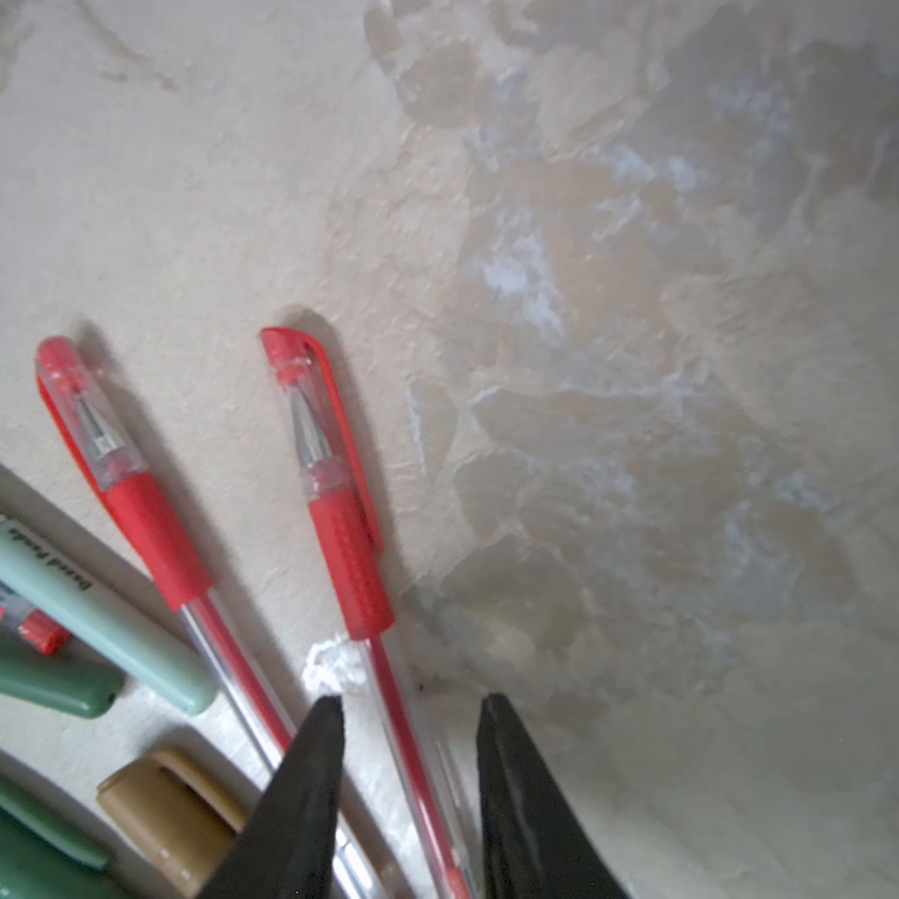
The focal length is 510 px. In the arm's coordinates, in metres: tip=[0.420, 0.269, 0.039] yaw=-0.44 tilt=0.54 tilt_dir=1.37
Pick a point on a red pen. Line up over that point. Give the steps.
Red pen: pixel (350, 560)
Where the gripper would land: (417, 692)
Offset right in the image ≈ -0.012 m
Offset up in the image ≈ 0.028 m
Image right, in the arm's axes = (cos(yaw), sin(yaw)) = (cos(-0.44), sin(-0.44)) = (0.905, -0.426)
Image up, in the arm's axes = (-sin(yaw), cos(yaw)) = (0.426, 0.905)
Move = offset right × image right + offset up × image up = -0.012 × (0.905, -0.426) + 0.028 × (0.426, 0.905) = (0.001, 0.030) m
Goal = tip + move = (0.420, 0.269) + (0.001, 0.030) = (0.421, 0.299) m
Distance to move = √(0.001² + 0.030²) = 0.030 m
Already lined up (within 0.02 m)? 0.030 ≥ 0.02, so no
